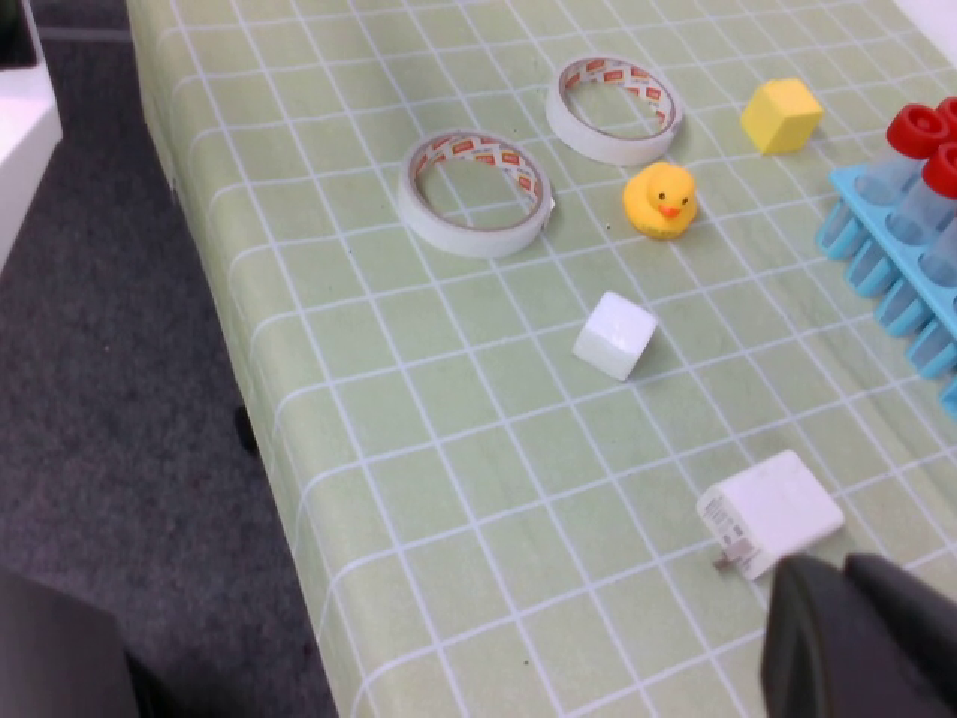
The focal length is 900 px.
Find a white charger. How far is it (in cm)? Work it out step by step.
Position in the image: (773, 513)
Edges: (718, 541), (818, 481)
Apparent span = √((818 − 718)² + (541 − 481)²) = 117 px
Actual span ≈ 6.1 cm
Distance from the camera = focal length × actual span / apparent span = 900 × 6.1 / 117 = 46.9 cm
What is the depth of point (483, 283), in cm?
53.3
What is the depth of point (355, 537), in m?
0.43
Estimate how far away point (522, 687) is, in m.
0.40
